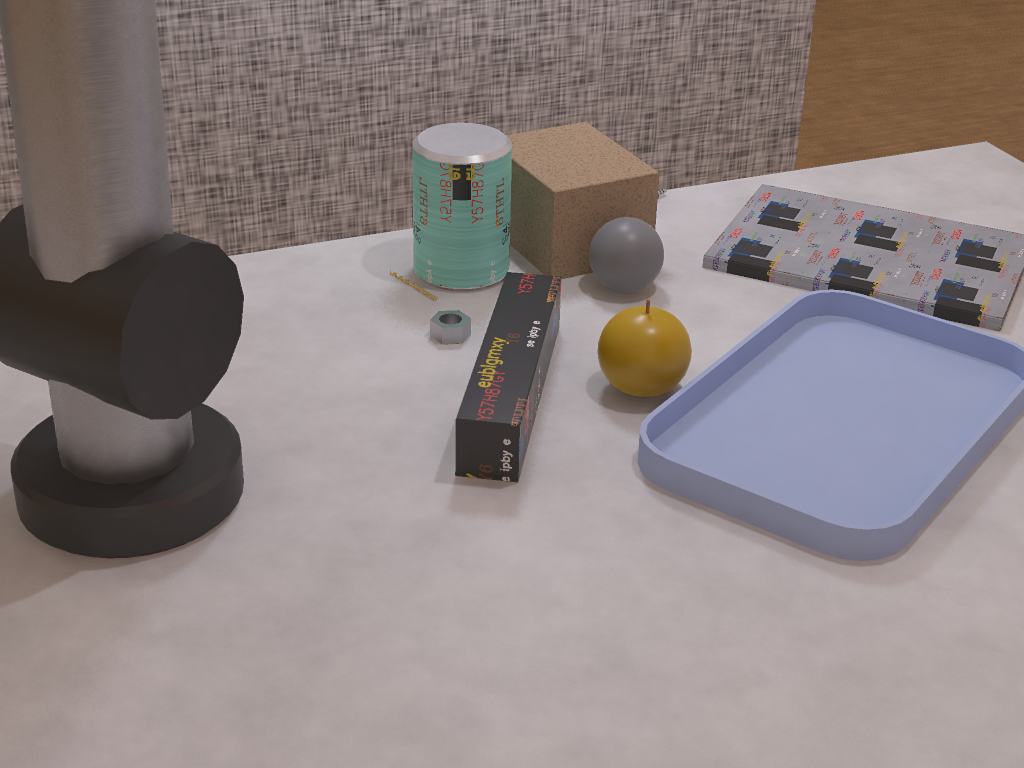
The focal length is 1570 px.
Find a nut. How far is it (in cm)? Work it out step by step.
Position in the image: (450, 327)
Endpoints: (430, 327), (470, 327)
Size in pixels = 470 - 430 = 40 px
True size: about 2.9 cm
Depth = focal length * true size / size in pixels = 1570 * 2.9 / 40 = 113.8 cm
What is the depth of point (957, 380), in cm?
108.5
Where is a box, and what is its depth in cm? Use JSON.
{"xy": [573, 194], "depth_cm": 117.8}
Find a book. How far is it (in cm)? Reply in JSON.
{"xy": [873, 254], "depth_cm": 123.6}
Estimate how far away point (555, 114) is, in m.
1.67
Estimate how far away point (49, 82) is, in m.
0.78
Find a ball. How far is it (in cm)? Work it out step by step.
Position in the image: (626, 254)
Endpoints: (610, 221), (643, 287)
Size in pixels = sqrt((643 - 610)^2 + (287 - 221)^2) = 74 px
True size: about 5.5 cm
Depth = focal length * true size / size in pixels = 1570 * 5.5 / 74 = 116.7 cm
